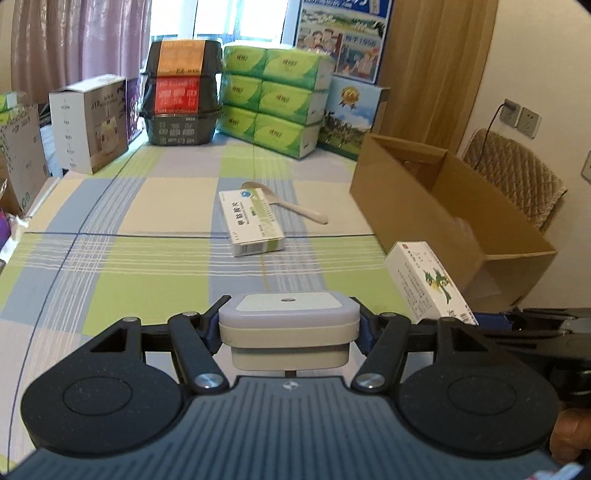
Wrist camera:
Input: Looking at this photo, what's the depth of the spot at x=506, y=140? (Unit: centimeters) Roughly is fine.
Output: Approximately 67 centimeters.
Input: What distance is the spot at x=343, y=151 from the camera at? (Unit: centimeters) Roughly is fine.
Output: Approximately 68 centimeters.
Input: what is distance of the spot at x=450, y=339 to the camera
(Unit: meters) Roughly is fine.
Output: Approximately 0.07 meters.
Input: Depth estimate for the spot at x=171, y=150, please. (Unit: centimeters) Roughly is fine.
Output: Approximately 58 centimeters.
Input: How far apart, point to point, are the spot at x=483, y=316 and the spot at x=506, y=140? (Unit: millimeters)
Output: Approximately 842 millimeters.
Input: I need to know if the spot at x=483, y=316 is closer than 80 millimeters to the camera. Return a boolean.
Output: False
